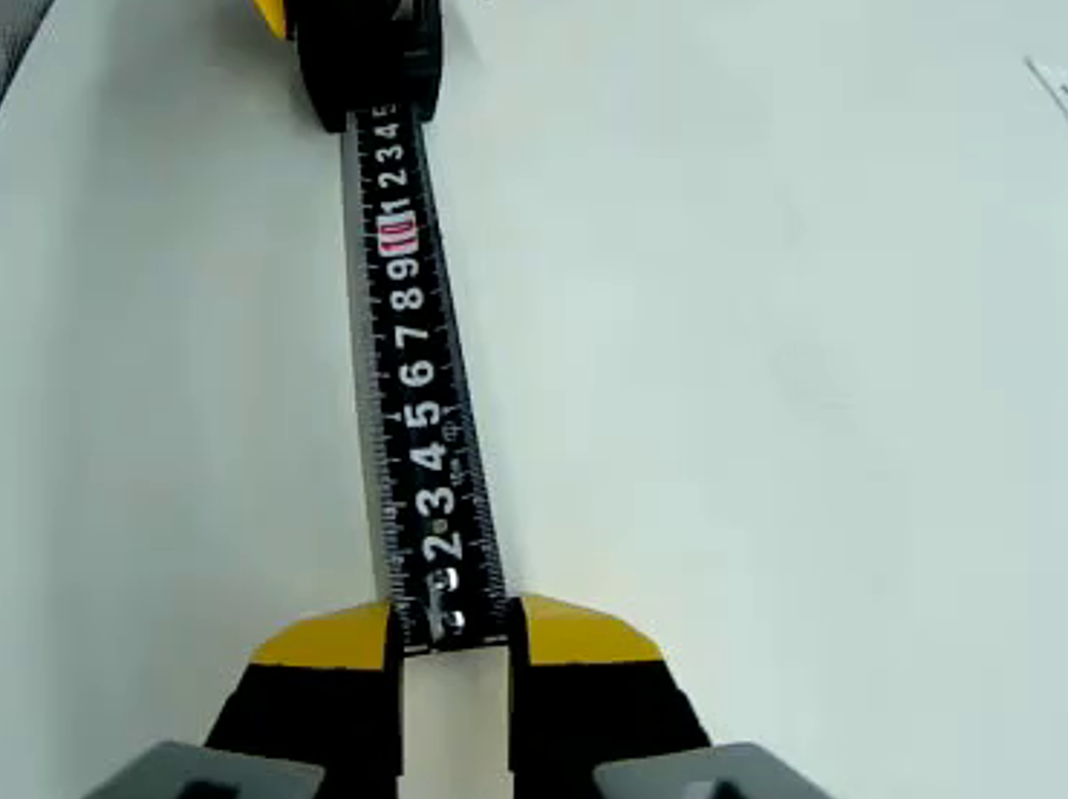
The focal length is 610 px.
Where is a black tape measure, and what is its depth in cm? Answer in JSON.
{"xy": [445, 586], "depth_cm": 11.5}
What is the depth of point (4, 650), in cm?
11.6
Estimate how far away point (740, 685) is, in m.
0.114
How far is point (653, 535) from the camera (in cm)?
13.3
